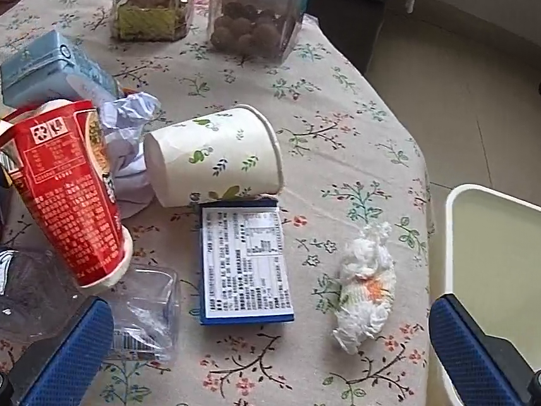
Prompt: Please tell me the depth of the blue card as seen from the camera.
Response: approximately 24.2 centimetres

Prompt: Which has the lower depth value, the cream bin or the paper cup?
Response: the paper cup

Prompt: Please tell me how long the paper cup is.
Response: approximately 9.1 centimetres

